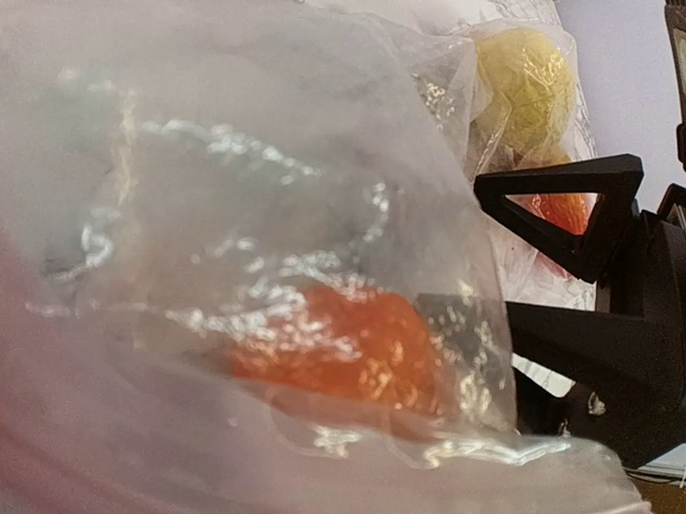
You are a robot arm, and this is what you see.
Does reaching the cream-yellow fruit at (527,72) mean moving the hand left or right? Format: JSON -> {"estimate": "right"}
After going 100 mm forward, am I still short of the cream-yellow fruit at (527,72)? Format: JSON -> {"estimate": true}
